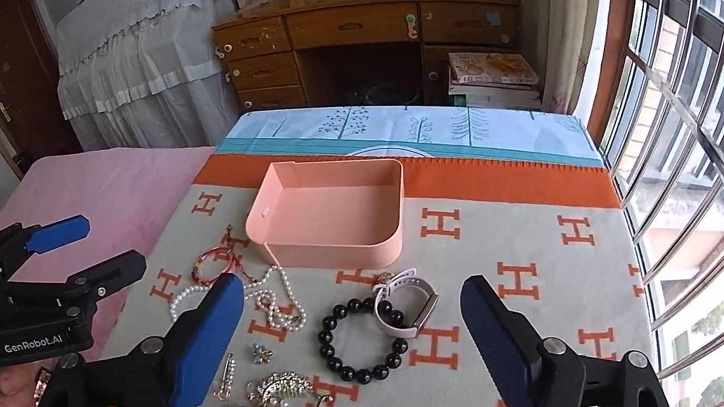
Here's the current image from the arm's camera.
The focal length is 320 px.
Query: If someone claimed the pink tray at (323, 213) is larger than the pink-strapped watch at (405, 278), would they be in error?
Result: No.
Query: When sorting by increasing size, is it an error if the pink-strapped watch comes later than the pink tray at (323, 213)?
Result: Yes.
